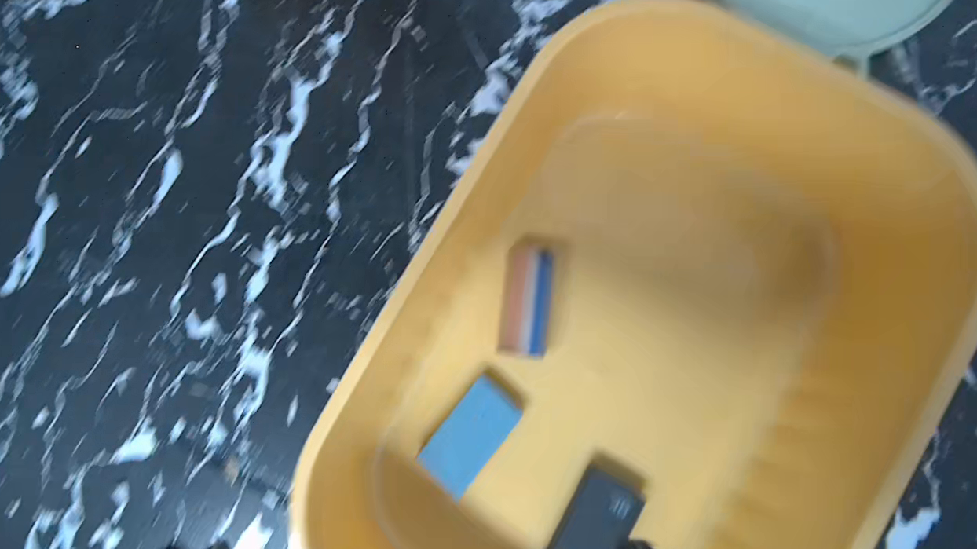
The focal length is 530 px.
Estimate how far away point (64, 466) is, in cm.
26.3
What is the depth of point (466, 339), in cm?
24.1
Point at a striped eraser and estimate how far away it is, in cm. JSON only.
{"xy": [532, 265], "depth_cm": 23.0}
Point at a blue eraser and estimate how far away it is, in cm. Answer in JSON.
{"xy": [470, 437], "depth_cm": 22.8}
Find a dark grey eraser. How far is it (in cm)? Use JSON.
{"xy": [605, 506], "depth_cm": 21.8}
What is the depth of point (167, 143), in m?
0.28
